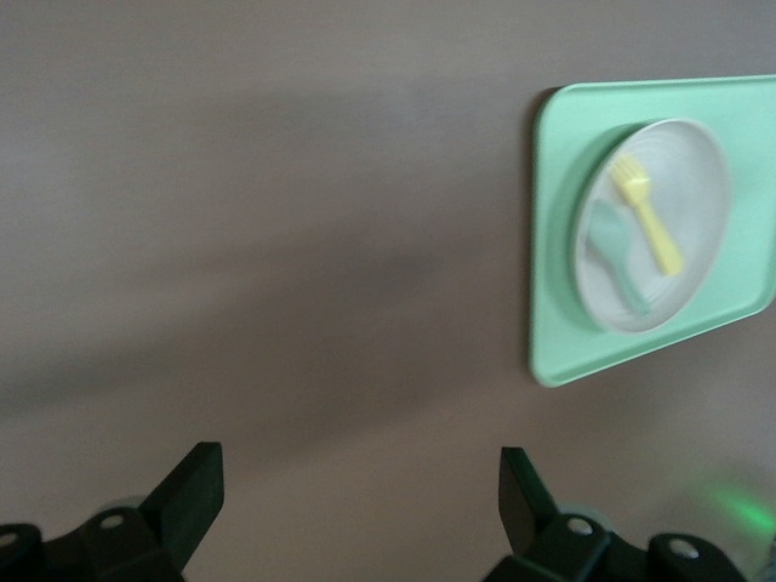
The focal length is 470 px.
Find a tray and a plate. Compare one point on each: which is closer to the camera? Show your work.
Tray: at (583, 121), depth ≈ 38.5 cm
Plate: at (680, 154), depth ≈ 44.5 cm
Comparison: 38.5 < 44.5
Answer: tray
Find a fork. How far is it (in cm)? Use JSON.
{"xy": [628, 175], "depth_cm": 41.5}
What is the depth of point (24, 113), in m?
0.24
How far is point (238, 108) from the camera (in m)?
0.28
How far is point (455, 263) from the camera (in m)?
0.37
